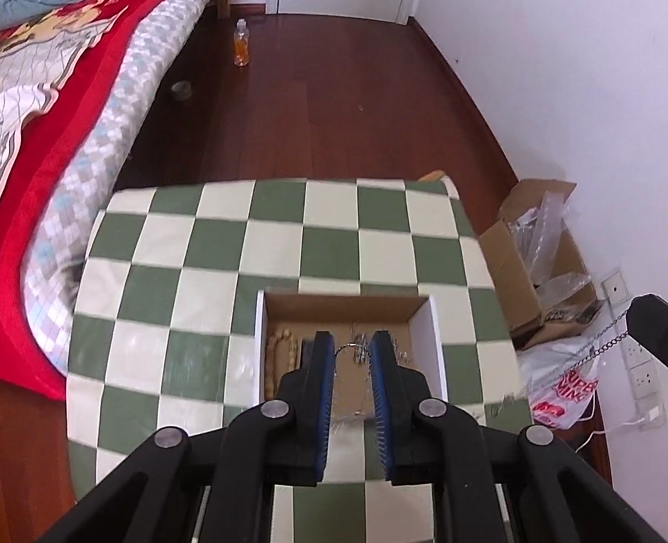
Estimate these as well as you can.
what is distance of the spot at 606,423 to the camera
The camera is 0.687 m from the spot at 606,423.
Is the spot at 358,173 less than 1.6 m out from the lens? True or false?
true
Which is farther away in this picture, the spot at 289,386 or the spot at 329,15?
It would be the spot at 329,15.
is the spot at 199,407 closer than 0.56 m to the camera
True or false?
true
I need to know: is the spot at 302,70 over 0.6 m from the camera? True or false?
true
Measure the spot at 289,386 to the spot at 400,525, straight line.
The distance is about 0.325 m.
